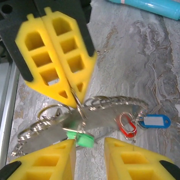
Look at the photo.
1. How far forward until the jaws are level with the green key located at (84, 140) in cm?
Approximately 1.4 cm.
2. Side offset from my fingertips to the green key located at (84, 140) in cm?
Roughly 0.4 cm left.
